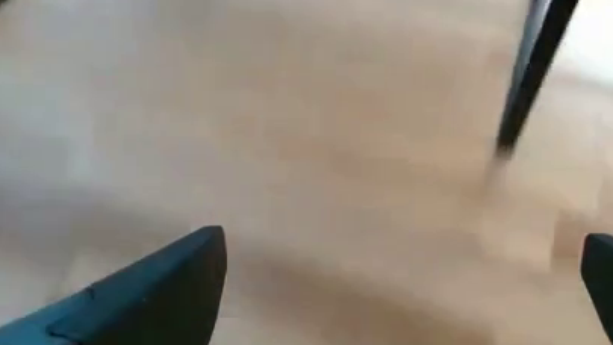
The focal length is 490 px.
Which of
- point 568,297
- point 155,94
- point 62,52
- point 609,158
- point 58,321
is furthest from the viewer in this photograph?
point 62,52

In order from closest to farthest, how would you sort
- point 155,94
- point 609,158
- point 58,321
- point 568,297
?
point 58,321
point 568,297
point 609,158
point 155,94

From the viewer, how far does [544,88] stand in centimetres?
31.9

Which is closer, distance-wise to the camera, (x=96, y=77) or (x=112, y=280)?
(x=112, y=280)

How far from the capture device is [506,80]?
0.326m

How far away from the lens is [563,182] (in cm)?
28.2

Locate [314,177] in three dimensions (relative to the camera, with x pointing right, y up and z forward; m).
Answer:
(0.006, -0.003, 0.303)

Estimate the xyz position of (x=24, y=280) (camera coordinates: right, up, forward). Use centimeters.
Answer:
(-15.4, -6.0, 29.0)

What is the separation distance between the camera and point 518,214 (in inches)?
10.83

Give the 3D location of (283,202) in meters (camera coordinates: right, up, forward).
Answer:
(-0.012, -0.018, 0.297)

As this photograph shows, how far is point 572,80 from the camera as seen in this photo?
320 mm

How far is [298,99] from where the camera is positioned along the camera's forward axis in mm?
336

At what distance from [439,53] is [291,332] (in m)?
0.217

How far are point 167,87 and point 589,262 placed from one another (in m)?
0.309

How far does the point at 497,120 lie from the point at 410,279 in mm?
125

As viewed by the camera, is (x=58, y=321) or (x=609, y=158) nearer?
(x=58, y=321)

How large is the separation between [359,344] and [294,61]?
201 millimetres

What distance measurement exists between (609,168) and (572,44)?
4.22 inches

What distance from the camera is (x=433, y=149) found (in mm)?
304

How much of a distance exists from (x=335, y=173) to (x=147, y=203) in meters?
0.114

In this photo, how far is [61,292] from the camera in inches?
11.15

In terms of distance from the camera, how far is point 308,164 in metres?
0.309

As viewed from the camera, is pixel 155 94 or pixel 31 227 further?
pixel 155 94
